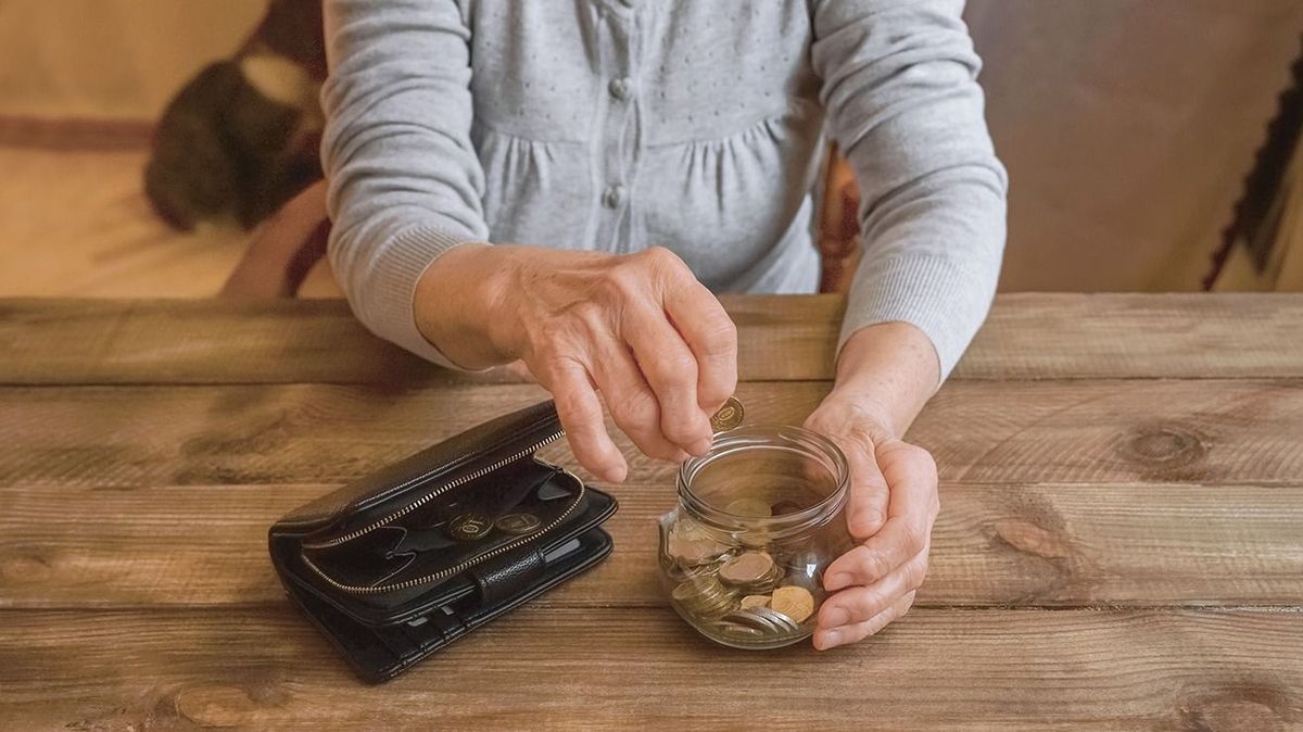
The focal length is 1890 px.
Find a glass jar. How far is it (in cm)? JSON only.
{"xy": [756, 535], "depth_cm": 92.9}
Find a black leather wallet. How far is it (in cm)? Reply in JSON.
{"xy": [441, 543], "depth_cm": 95.7}
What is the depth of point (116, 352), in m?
1.231
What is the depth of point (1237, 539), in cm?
101.9
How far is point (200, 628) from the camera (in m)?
0.973
